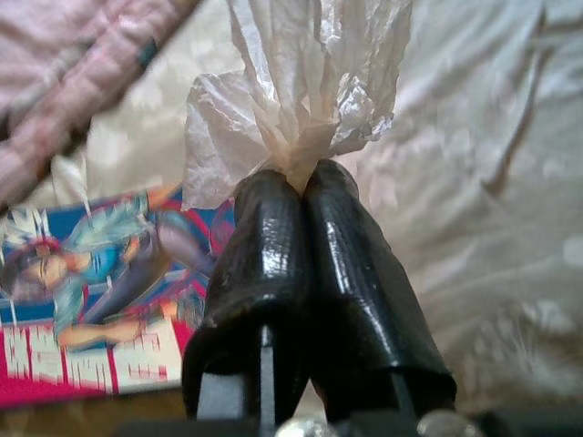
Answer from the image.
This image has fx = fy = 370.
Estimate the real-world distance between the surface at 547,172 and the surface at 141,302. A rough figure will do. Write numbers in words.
thirteen inches
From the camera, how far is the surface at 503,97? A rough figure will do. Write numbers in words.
twelve inches
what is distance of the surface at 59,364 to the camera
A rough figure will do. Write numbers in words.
ten inches
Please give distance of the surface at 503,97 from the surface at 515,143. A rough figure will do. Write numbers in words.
two inches
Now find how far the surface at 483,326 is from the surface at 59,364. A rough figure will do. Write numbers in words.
eleven inches
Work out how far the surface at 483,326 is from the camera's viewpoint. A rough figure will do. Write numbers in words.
ten inches
